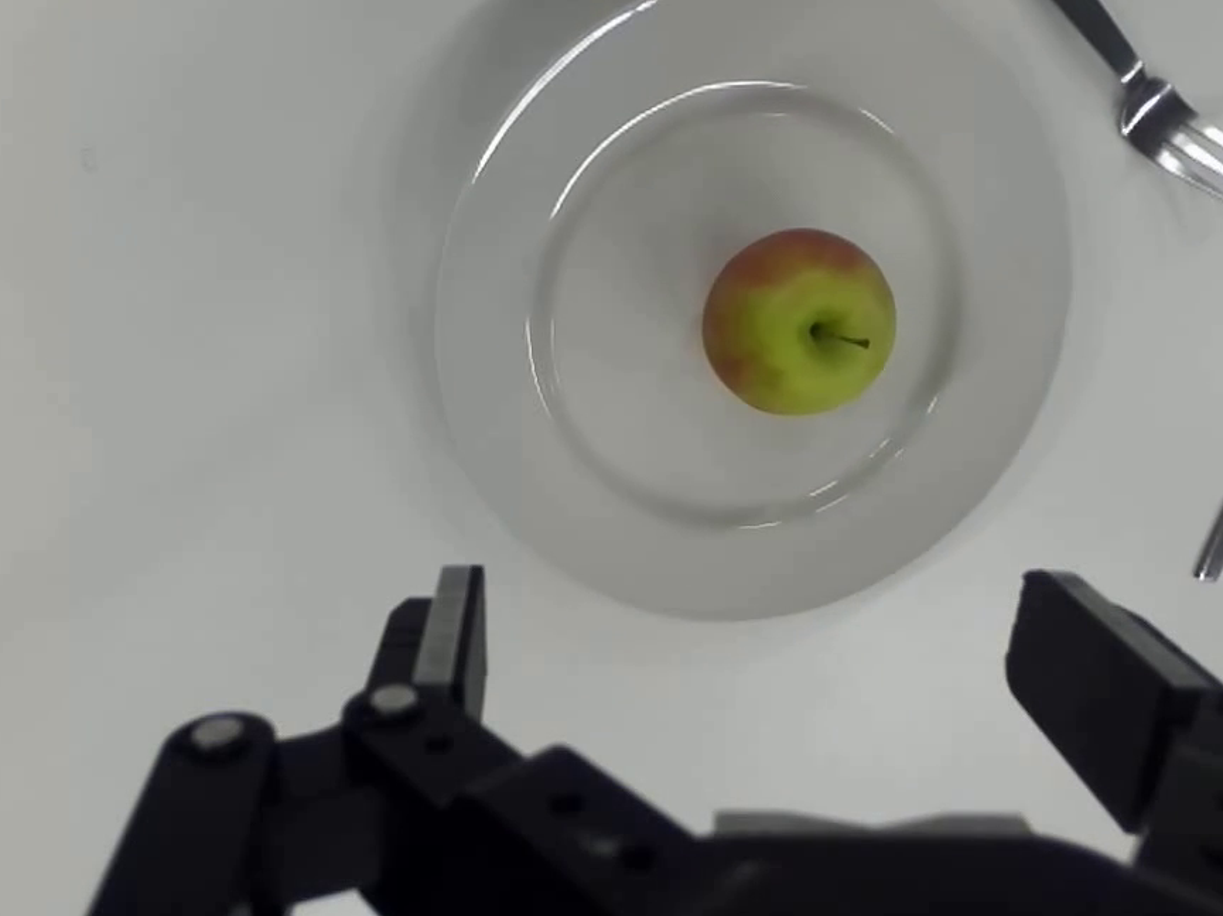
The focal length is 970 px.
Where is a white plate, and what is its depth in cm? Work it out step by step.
Position in the image: (512, 328)
Endpoints: (436, 297), (1071, 297)
Size in pixels = 1071 - 436 = 635 px
True size ≈ 25.4 cm
Depth = focal length * true size / size in pixels = 970 * 25.4 / 635 = 38.8 cm
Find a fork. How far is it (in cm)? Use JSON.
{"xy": [1160, 109], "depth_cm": 39.1}
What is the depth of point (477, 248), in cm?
36.2
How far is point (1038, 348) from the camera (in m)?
0.40
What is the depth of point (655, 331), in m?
0.39
